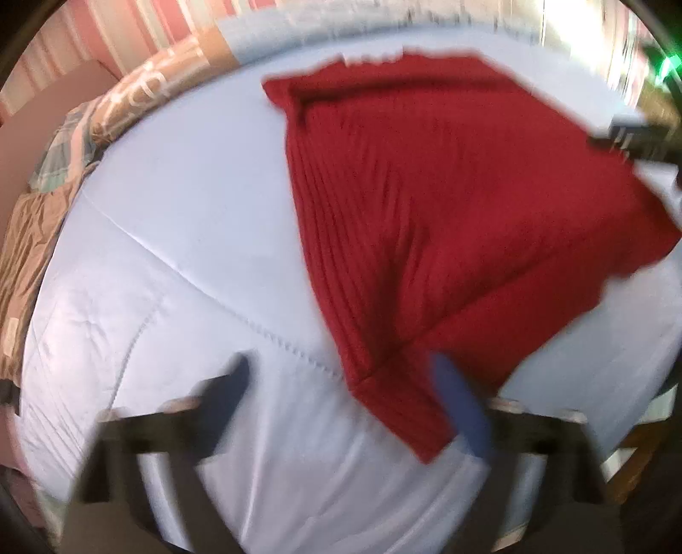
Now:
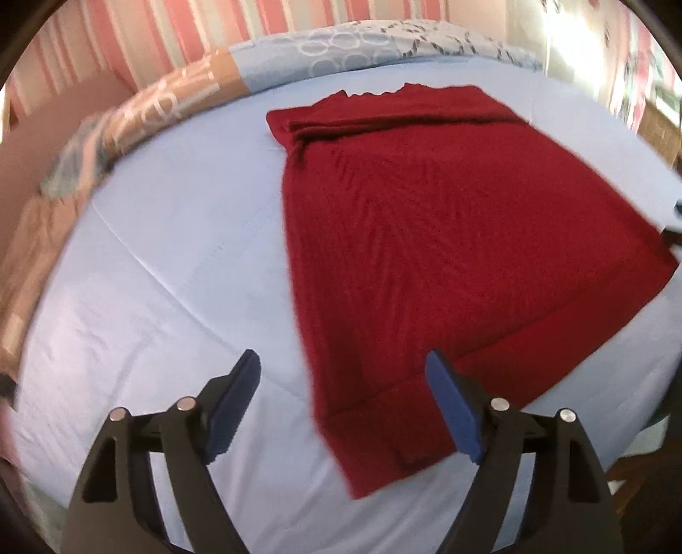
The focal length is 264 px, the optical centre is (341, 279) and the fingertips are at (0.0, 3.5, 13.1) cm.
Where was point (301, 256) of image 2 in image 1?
[310, 214]
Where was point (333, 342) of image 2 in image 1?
[352, 301]
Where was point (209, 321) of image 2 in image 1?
[215, 290]
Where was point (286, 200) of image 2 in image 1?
[291, 161]
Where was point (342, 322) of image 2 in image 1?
[359, 279]
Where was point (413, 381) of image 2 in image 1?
[436, 332]
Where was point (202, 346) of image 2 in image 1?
[208, 318]
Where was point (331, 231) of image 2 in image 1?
[340, 188]
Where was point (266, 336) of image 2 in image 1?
[279, 302]
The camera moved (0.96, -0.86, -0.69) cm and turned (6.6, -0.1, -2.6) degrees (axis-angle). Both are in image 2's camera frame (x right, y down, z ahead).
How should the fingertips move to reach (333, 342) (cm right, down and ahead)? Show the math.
Match in image 1: (352, 301)
Lens distortion: small
With the camera's turn undone = (352, 301) rotated by (-6.6, 0.1, 2.6) degrees = (351, 333)
Shift in x = 351 - 333 = 18 px
Pixels from centre = 351 - 341 = 10 px
Depth = (focal length * move right - pixels from centre * move ahead) / shift = (264 * 0.96 - 10 * (-0.69)) / 18 = (253.44 - (-6.9)) / 18 = 260.34 / 18 = 14.5 cm
Right of the camera = (x - centre x) * depth / focal length = (333 - 341) * 14.5 / 264 = -0.4 cm
Down from the camera = (y - centre y) * depth / focal length = (342 - 279) * 14.5 / 264 = 3.5 cm
From the fingertips = (right, down, depth) - fingertips = (-0.4, 3.5, 14.5) - (0.0, 3.5, 13.1) = (-0.4, 0.0, 1.4) cm
Between the fingers? maybe
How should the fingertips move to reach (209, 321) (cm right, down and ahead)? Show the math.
Match in image 1: (215, 290)
Lens distortion: too large to triangulate
Depth ≈ 18.1 cm
Right of the camera ≈ -10.0 cm
Down from the camera ≈ 3.2 cm
From the fingertips = (right, down, depth) - fingertips = (-10.0, 3.2, 18.1) - (0.0, 3.5, 13.1) = (-10.0, -0.3, 5.0) cm
Between the fingers? no
